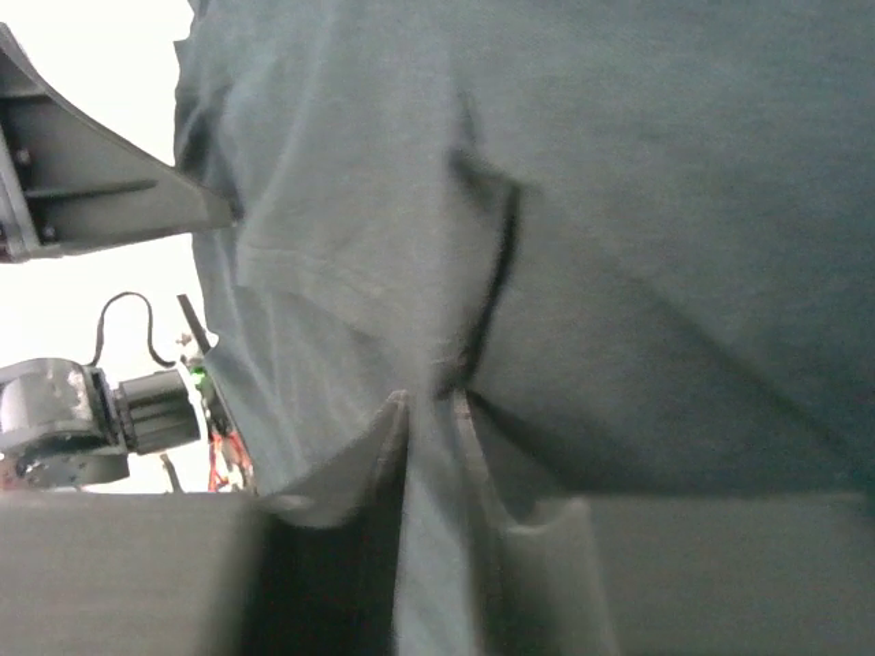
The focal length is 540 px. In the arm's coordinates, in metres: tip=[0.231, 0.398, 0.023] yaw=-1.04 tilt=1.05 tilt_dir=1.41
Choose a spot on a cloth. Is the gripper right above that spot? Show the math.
Cloth: pixel (588, 212)
Going straight down, the gripper lands at: (433, 403)
Offset right in the image ≈ 0.048 m
Offset up in the image ≈ 0.054 m
Image right, in the arm's axes = (cos(yaw), sin(yaw)) = (cos(-1.04), sin(-1.04)) = (0.506, -0.862)
Image up, in the arm's axes = (-sin(yaw), cos(yaw)) = (0.862, 0.506)
Move = offset right * image right + offset up * image up = 0.048 * (0.506, -0.862) + 0.054 * (0.862, 0.506) = (0.071, -0.014) m
Target = tip + move = (0.231, 0.398) + (0.071, -0.014) = (0.302, 0.384) m
Length of the move = sqrt(0.071^2 + (-0.014)^2) = 0.072 m
Lined up (within 0.02 m)? 0.072 >= 0.02, so no
